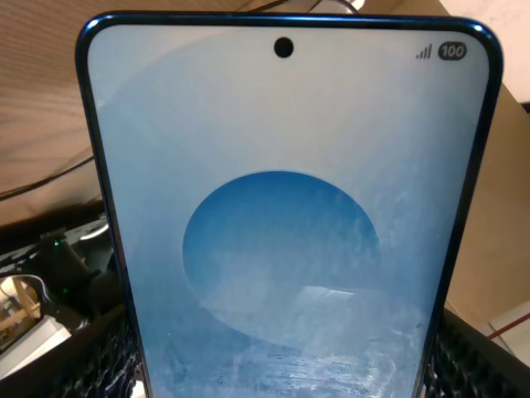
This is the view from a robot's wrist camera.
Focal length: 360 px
**What is the depth value of the phone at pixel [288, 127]? (Unit: cm)**
6.6

**How should I move — left/right, up/down — so the gripper aims at the phone? (Unit: cm)**
0.2 to the right and 5.5 up

